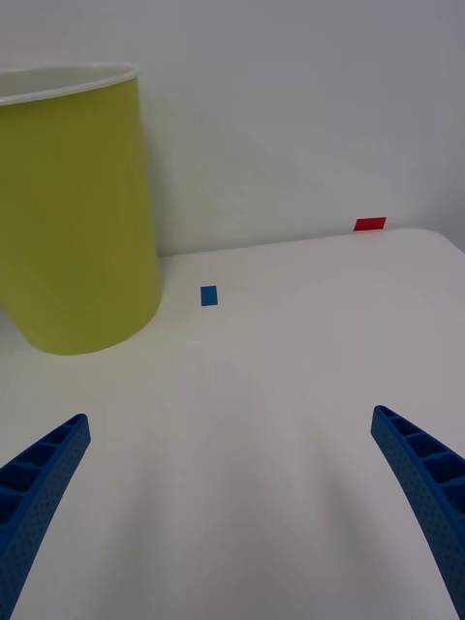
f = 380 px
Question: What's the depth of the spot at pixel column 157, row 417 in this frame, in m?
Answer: That's 0.321 m.

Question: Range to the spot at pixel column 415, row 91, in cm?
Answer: 43.8 cm or so.

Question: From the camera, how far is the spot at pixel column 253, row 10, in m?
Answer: I'd say 0.369 m.

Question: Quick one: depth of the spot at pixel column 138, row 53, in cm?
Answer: The spot at pixel column 138, row 53 sits about 38.0 cm away.

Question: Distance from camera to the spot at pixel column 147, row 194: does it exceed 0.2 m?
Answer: yes

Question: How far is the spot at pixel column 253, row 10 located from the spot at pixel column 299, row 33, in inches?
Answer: Just about 2.1 in.

